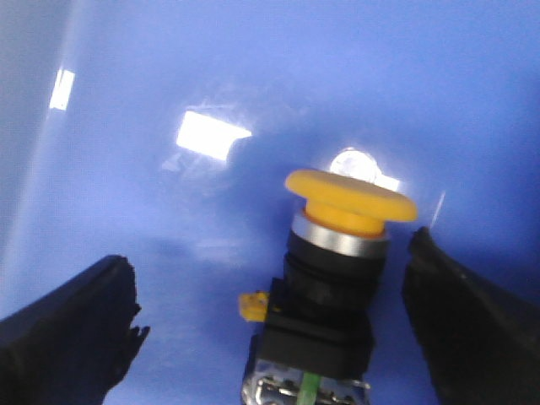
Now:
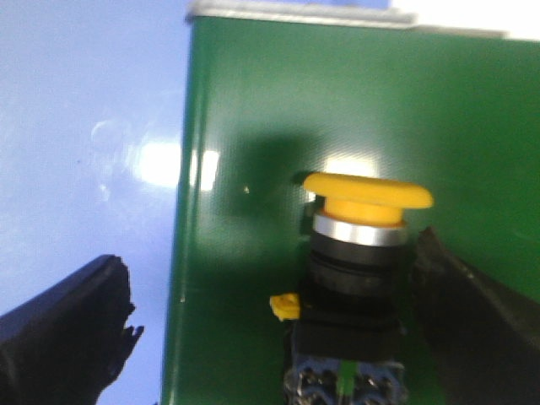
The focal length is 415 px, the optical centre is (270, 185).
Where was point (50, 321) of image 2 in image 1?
on the gripper
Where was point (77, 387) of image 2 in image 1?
on the gripper
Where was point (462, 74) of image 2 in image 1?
out of view
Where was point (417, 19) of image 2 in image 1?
out of view
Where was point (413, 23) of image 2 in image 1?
out of view
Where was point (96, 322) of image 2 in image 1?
on the gripper
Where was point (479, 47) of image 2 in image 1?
out of view
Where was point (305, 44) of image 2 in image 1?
out of view
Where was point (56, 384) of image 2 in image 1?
on the gripper
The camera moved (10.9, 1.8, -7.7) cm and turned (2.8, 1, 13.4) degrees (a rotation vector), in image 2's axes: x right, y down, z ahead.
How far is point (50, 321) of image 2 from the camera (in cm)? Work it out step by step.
In image 1: it moves with the camera, so can't triangulate
Depth by eye ≈ 8.0 cm
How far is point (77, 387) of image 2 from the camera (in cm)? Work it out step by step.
In image 1: it moves with the camera, so can't triangulate
Depth by eye ≈ 8.5 cm
